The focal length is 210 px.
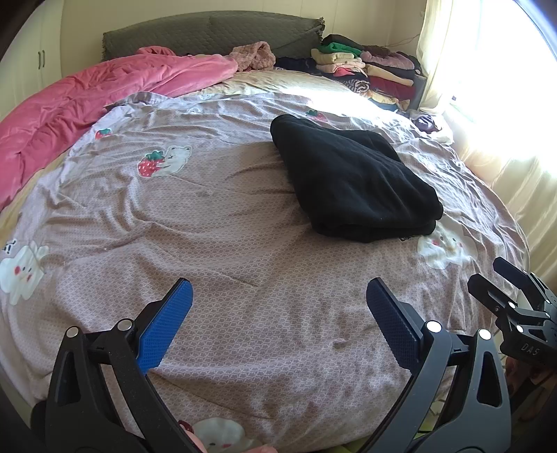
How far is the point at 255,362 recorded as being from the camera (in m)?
0.132

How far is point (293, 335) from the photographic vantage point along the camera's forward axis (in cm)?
15.1

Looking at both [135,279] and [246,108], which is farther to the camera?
[246,108]

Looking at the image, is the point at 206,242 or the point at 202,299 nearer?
the point at 202,299

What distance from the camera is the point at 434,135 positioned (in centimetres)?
119.6

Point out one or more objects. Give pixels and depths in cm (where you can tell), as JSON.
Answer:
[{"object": "mauve patterned bedspread", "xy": [208, 227], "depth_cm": 21.2}, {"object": "pink duvet", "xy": [86, 101]}, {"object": "black garment", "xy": [352, 178], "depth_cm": 21.0}, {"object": "curtain", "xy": [487, 87]}]

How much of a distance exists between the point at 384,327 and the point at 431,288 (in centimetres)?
16.7

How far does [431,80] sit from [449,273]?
1995 millimetres

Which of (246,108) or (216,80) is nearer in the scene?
(246,108)

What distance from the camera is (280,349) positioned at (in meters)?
0.142

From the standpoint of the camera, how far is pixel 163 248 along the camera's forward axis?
0.184 metres

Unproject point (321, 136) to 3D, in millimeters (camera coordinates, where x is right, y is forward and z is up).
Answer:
(57, 264, 113)

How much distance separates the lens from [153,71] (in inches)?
22.79

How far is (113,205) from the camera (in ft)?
0.711

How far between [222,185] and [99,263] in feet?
0.581

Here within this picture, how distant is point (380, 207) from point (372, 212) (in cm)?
1.7

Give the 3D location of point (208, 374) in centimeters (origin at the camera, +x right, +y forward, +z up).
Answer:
(-4.9, 11.7, -10.7)

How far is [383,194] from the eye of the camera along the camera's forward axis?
214mm
